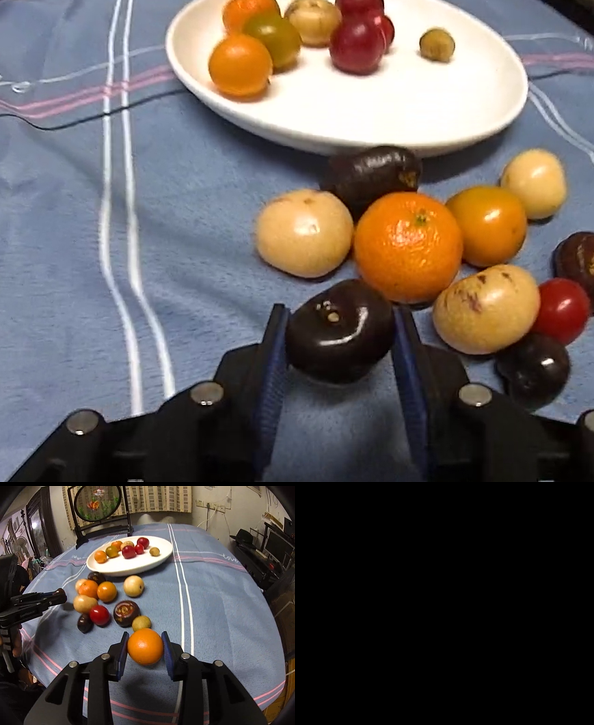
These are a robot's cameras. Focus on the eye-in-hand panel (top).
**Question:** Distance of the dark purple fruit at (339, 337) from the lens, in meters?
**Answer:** About 0.105 meters.

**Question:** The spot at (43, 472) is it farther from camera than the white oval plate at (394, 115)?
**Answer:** no

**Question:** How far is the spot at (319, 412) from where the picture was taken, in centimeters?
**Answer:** Estimated at 14.4 centimeters.

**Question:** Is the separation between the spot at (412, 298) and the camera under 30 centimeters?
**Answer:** yes

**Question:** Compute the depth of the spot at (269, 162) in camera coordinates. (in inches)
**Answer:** Roughly 8.8 inches.

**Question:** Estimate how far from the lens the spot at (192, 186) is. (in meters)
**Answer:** I'd estimate 0.213 meters.

